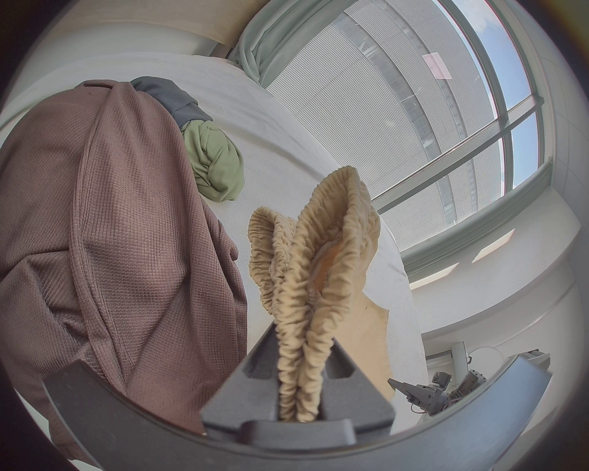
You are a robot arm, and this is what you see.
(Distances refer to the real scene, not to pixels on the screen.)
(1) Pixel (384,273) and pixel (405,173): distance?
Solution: approx. 107.1 cm
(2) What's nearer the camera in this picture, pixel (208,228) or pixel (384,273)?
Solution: pixel (208,228)
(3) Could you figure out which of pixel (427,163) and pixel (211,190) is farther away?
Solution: pixel (427,163)
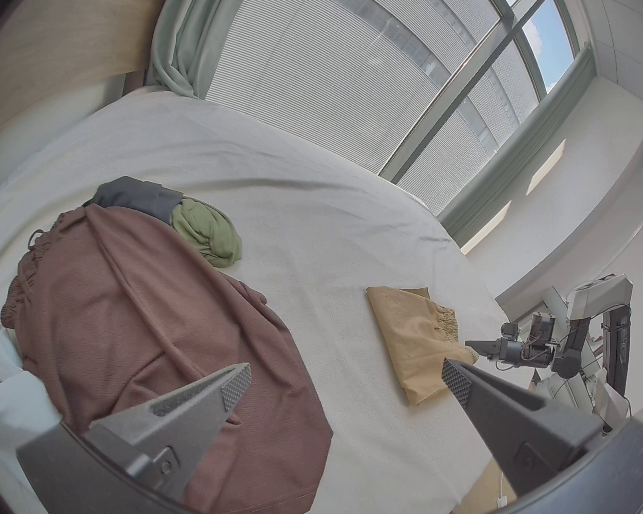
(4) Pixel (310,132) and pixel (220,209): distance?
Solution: approx. 102.3 cm
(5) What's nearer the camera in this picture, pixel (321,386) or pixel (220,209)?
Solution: pixel (321,386)
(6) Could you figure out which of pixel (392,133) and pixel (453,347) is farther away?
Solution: pixel (392,133)
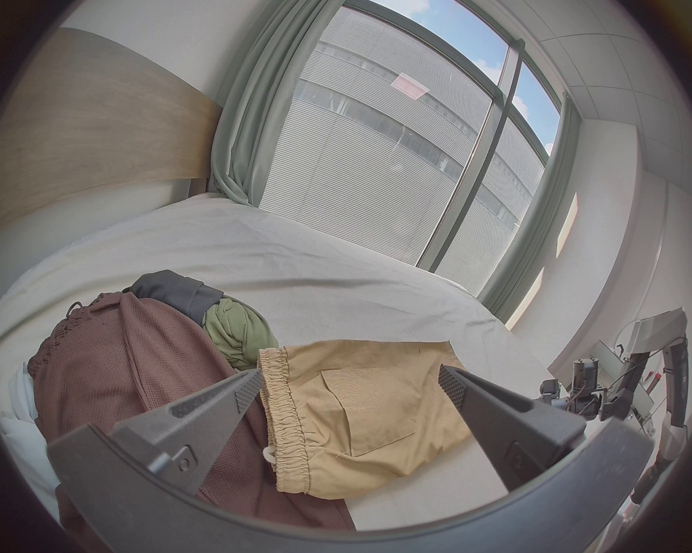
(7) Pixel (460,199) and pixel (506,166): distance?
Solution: approx. 55.1 cm
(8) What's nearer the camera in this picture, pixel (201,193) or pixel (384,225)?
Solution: pixel (201,193)
